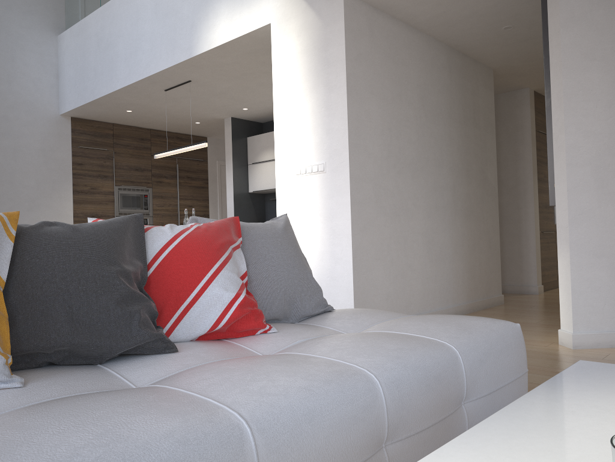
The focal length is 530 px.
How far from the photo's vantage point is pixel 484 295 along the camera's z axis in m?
5.32

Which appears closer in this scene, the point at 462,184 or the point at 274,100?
the point at 274,100

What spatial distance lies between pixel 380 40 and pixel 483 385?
3150 millimetres

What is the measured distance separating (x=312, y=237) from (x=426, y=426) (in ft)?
8.78

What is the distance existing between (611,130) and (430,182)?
59.7 inches

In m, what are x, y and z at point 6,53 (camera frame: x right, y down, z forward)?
(-3.72, -2.19, 6.59)

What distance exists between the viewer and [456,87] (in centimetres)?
503

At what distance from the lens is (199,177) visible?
866 centimetres

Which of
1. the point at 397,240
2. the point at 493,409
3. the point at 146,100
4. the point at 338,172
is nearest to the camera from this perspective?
the point at 493,409

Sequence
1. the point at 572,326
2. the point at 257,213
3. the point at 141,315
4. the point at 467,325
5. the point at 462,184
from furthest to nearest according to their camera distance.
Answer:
1. the point at 257,213
2. the point at 462,184
3. the point at 572,326
4. the point at 467,325
5. the point at 141,315

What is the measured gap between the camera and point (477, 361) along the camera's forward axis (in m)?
1.64

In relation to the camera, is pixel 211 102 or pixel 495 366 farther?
pixel 211 102

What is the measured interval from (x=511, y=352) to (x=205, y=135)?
7.51 m

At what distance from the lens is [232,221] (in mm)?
1973

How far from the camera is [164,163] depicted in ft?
26.9

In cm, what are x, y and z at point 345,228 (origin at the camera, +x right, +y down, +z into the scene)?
(27, -2, 380)

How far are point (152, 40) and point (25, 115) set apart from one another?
93.7 inches

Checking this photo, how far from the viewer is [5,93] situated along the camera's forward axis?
21.5ft

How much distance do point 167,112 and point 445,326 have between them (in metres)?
6.08

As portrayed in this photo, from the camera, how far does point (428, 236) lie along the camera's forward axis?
4.55 metres

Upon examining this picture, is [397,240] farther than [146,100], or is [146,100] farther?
[146,100]

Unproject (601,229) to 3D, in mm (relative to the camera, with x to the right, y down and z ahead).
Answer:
(1860, -10, 3371)

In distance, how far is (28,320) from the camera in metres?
1.30
